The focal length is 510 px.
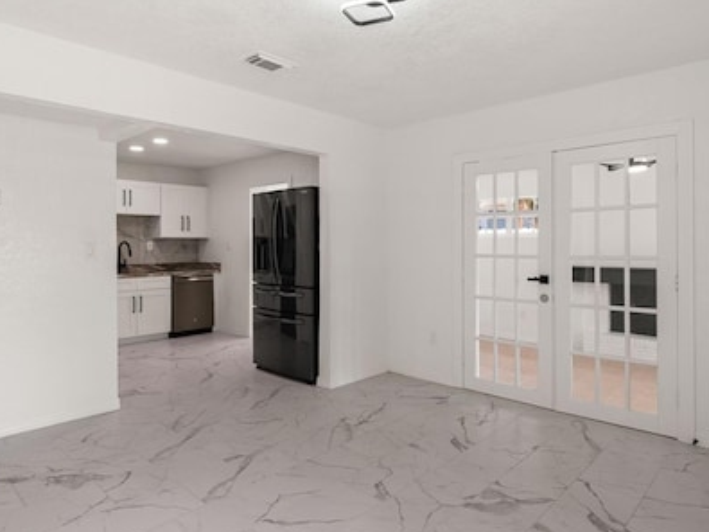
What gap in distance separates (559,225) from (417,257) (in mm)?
1395

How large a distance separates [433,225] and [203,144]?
2.82 metres

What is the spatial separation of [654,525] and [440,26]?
266cm

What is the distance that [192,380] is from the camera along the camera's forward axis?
16.2 ft

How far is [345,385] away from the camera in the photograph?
4.75 metres

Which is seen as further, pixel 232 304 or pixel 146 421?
pixel 232 304

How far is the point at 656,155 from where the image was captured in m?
3.46

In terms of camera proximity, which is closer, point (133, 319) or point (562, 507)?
point (562, 507)

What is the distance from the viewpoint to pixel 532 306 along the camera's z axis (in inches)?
163

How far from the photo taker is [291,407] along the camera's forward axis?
13.6 ft

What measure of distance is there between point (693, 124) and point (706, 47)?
494mm

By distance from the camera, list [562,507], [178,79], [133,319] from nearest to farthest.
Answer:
1. [562,507]
2. [178,79]
3. [133,319]

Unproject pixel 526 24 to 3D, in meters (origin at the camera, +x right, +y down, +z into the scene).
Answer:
(0.91, -1.28, 2.65)

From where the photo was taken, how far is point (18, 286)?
3617 mm

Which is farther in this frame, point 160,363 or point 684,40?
point 160,363

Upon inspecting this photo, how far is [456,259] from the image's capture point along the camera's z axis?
15.0ft

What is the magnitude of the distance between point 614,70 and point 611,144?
1.69ft

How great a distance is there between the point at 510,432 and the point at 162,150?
16.2 feet

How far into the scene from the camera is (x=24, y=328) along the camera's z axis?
365 centimetres

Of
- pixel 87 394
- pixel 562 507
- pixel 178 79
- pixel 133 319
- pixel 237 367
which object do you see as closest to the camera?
pixel 562 507

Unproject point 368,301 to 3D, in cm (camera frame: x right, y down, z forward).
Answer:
(14, 34, 502)

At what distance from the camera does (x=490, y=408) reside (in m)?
4.09

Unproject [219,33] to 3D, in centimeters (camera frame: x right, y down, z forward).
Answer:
(-74, -127, 272)
